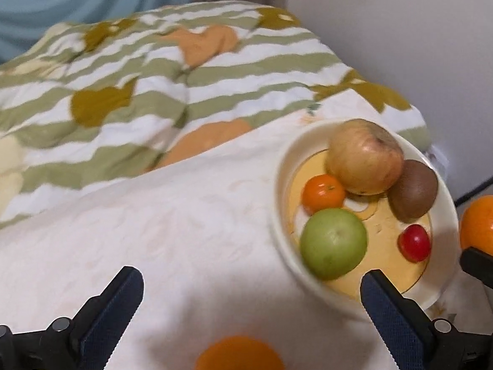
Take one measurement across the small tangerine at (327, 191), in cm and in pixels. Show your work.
Real span ≈ 3.7 cm
Edges: (300, 199), (343, 187)
Apparent span = √((343 − 300)² + (199 − 187)²) = 45 px
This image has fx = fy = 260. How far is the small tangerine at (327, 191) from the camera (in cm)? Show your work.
Depth = focal length × real span ÷ apparent span = 260 × 3.7 ÷ 45 = 21.4 cm
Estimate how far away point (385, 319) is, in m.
0.080
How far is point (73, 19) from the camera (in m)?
0.794
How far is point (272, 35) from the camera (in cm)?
72.4
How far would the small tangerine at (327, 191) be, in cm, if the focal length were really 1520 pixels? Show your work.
Depth = focal length × real span ÷ apparent span = 1520 × 3.7 ÷ 45 = 125.0 cm
